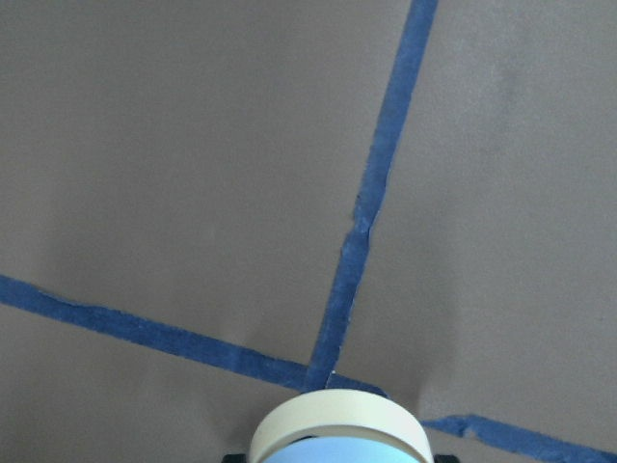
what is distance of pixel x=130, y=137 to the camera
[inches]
6.6 in
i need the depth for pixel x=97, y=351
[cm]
16.6 cm
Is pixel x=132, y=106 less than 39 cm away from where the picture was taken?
yes
